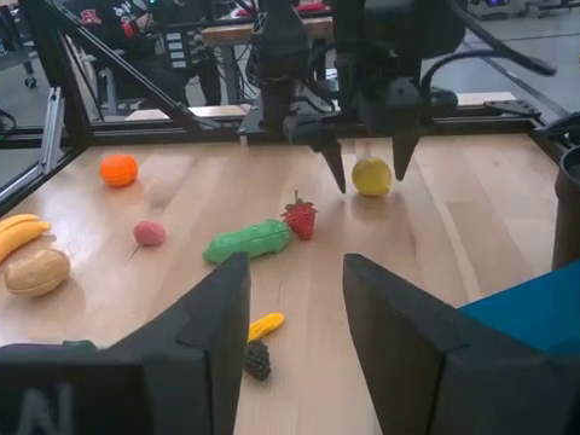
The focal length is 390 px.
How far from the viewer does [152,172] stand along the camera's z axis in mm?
590

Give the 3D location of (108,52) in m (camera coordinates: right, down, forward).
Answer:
(-0.294, -0.266, 0.610)

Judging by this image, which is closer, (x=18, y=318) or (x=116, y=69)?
(x=18, y=318)

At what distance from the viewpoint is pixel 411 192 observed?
488 millimetres

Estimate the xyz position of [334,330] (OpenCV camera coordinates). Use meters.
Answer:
(0.035, 0.091, 0.320)

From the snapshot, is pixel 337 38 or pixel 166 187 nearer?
pixel 337 38

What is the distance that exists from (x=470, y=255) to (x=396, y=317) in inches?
13.61

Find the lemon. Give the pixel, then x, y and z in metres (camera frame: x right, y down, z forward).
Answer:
(371, 178), at (0.093, -0.046, 0.466)

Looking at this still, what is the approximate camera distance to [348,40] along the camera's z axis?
38.6 centimetres

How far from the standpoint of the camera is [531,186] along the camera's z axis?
0.483 m

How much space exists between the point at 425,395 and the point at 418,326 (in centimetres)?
1.1

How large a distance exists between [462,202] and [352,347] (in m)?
0.245

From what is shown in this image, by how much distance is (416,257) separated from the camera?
38.7 cm

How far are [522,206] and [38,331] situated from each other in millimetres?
506

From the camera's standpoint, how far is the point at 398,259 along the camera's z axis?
388 mm

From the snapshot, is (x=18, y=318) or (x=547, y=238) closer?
(x=18, y=318)

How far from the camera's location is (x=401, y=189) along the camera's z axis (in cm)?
49.7

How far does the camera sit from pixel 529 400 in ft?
0.149
